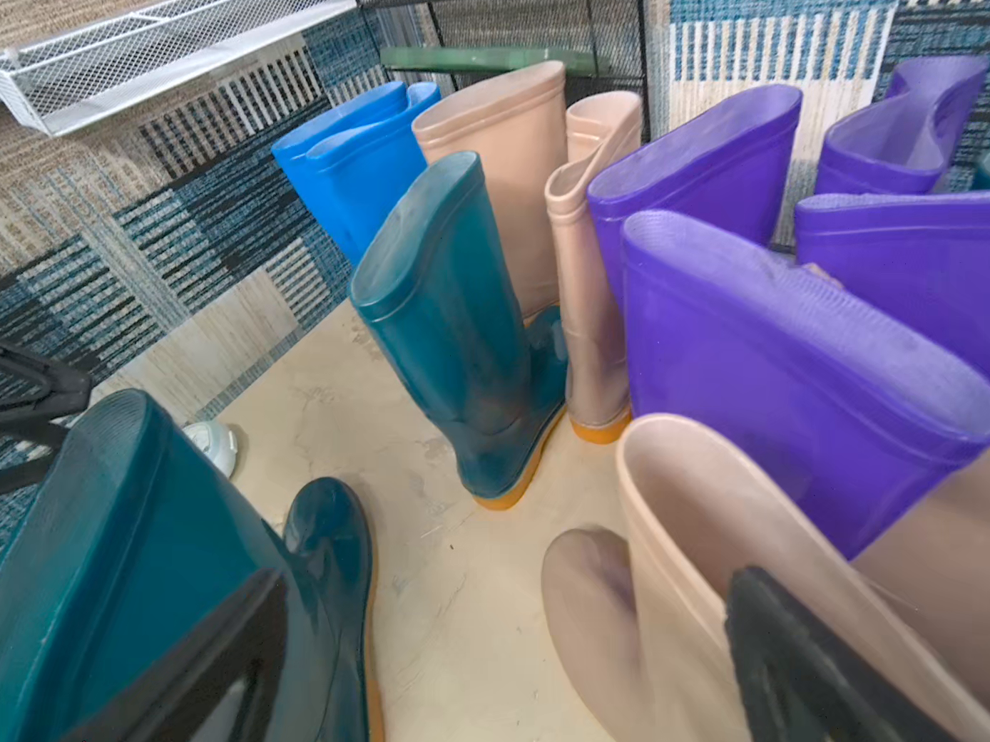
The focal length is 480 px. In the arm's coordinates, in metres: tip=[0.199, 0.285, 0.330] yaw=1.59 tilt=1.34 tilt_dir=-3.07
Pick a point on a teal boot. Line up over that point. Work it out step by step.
Teal boot: pixel (480, 370)
Spot straight below the gripper: (553, 691)
Gap right in the picture: about -0.058 m
Gap up in the picture: about 0.223 m
Picture right, in the arm's axes = (cos(yaw), sin(yaw)) = (cos(1.59), sin(1.59)) = (-0.019, 1.000)
Picture up, in the arm's axes = (-sin(yaw), cos(yaw)) = (-1.000, -0.019)
Move = gap right * picture right + gap up * picture up = -0.058 * (-0.019, 1.000) + 0.223 * (-1.000, -0.019) = (-0.222, -0.062) m
Goal = tip + move = (0.199, 0.285) + (-0.222, -0.062) = (-0.023, 0.223) m
Distance to move = sqrt((-0.222)^2 + (-0.062)^2) = 0.230 m
Lined up to begin with (within 0.02 m)? 0.230 >= 0.02, so no
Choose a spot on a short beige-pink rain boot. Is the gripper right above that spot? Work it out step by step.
Short beige-pink rain boot: pixel (665, 637)
Spot straight below the gripper: (553, 691)
Gap right in the picture: about 0.034 m
Gap up in the picture: about 0.023 m
Picture right, in the arm's axes = (cos(yaw), sin(yaw)) = (cos(1.59), sin(1.59)) = (-0.019, 1.000)
Picture up, in the arm's axes = (-sin(yaw), cos(yaw)) = (-1.000, -0.019)
Move = gap right * picture right + gap up * picture up = 0.034 * (-0.019, 1.000) + 0.023 * (-1.000, -0.019) = (-0.024, 0.034) m
Goal = tip + move = (0.199, 0.285) + (-0.024, 0.034) = (0.175, 0.319) m
Distance to move = sqrt((-0.024)^2 + 0.034^2) = 0.042 m
Lined up (within 0.02 m)? 0.042 >= 0.02, so no
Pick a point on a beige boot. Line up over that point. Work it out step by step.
Beige boot: pixel (613, 117)
Spot straight below the gripper: (553, 691)
Gap right in the picture: about 0.072 m
Gap up in the picture: about 0.351 m
Picture right, in the arm's axes = (cos(yaw), sin(yaw)) = (cos(1.59), sin(1.59)) = (-0.019, 1.000)
Picture up, in the arm's axes = (-sin(yaw), cos(yaw)) = (-1.000, -0.019)
Move = gap right * picture right + gap up * picture up = 0.072 * (-0.019, 1.000) + 0.351 * (-1.000, -0.019) = (-0.352, 0.065) m
Goal = tip + move = (0.199, 0.285) + (-0.352, 0.065) = (-0.153, 0.350) m
Distance to move = sqrt((-0.352)^2 + 0.065^2) = 0.358 m
Lined up to begin with (within 0.02 m)? 0.358 >= 0.02, so no
